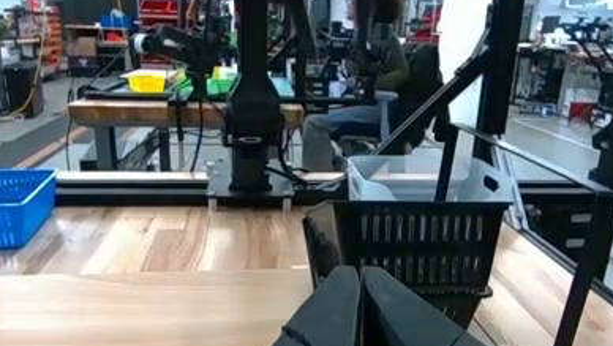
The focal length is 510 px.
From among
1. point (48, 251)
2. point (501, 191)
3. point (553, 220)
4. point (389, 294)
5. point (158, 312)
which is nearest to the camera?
point (389, 294)

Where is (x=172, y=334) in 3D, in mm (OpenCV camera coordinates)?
(-94, 114, 358)

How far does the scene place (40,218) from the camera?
0.64 metres

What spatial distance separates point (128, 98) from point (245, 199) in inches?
47.48

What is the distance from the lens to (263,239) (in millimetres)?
634

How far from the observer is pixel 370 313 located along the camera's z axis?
86 mm

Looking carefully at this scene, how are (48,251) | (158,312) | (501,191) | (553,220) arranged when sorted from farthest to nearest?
(553,220)
(501,191)
(48,251)
(158,312)

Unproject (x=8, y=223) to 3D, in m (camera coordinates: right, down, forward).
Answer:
(-0.333, 0.057, 0.575)

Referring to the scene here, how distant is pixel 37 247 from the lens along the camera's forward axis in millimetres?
589

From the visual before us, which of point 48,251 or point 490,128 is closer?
point 48,251

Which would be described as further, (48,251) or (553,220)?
(553,220)

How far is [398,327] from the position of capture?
0.07 metres

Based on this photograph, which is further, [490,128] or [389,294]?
[490,128]

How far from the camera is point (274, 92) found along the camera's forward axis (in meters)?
0.73

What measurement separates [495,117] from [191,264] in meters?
0.48

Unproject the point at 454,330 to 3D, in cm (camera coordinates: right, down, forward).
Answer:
(2.2, 2.3, 7.3)

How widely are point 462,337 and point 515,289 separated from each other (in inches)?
19.88

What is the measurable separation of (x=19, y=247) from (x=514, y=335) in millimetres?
538

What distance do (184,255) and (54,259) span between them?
14.0 cm

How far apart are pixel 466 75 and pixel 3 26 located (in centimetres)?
469.4

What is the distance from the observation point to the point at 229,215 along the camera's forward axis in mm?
711

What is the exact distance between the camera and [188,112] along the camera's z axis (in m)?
1.68

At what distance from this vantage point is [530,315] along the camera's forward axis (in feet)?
1.56
